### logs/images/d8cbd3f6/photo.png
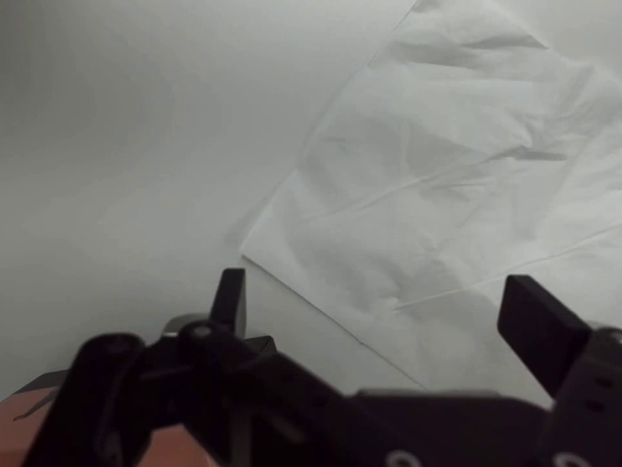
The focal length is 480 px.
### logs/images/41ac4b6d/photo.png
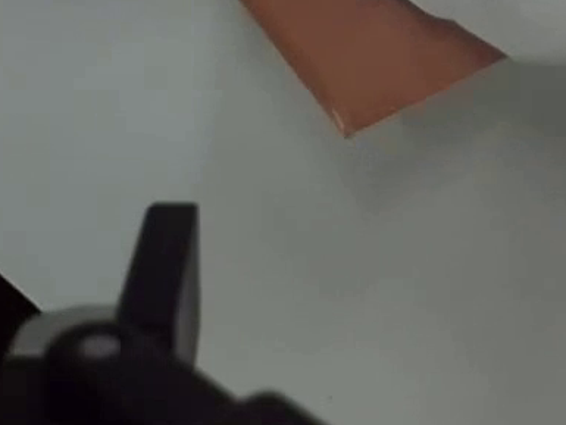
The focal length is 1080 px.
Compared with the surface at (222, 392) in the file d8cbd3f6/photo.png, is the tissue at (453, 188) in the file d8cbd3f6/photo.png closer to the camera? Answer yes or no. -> no
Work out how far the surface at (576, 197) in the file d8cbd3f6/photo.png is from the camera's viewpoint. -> 0.30 m from the camera.
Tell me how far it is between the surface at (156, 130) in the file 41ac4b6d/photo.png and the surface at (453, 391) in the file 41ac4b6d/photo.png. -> Just about 0.25 m.
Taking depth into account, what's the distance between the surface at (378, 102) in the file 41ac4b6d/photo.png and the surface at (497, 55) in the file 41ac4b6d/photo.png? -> Best guess: 0.05 m.
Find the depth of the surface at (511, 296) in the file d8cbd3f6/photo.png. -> Depth: 0.16 m.
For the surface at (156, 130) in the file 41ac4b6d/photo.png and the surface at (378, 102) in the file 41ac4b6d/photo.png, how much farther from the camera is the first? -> My estimate is 0.19 m.
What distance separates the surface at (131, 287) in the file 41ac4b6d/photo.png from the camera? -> The camera is 0.13 m from the surface at (131, 287) in the file 41ac4b6d/photo.png.
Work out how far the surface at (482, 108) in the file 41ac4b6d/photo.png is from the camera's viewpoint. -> It's roughly 0.55 m from the lens.
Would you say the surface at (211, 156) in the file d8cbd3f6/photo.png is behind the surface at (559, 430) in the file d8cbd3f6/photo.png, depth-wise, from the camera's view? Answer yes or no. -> yes
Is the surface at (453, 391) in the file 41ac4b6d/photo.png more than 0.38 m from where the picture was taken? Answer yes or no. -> yes
